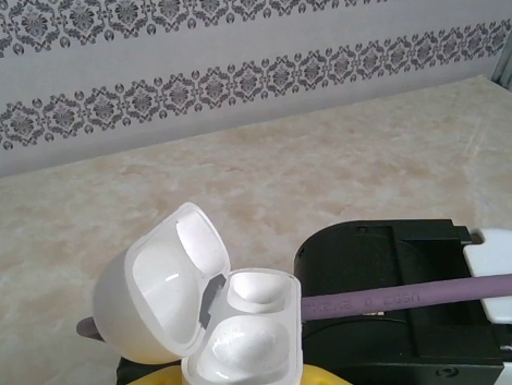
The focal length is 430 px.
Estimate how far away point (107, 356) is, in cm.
43.9
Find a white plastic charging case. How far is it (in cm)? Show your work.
Location: (163, 309)
Endpoints: (121, 253), (298, 381)
Size in the image = √((298 − 121)² + (381 − 253)²) = 218 px
Actual size ≈ 3.7 cm
Distance = focal length × actual size / size in the image = 430 × 3.7 / 218 = 7.3 cm
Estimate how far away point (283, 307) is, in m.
0.099
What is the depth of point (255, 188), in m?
0.629
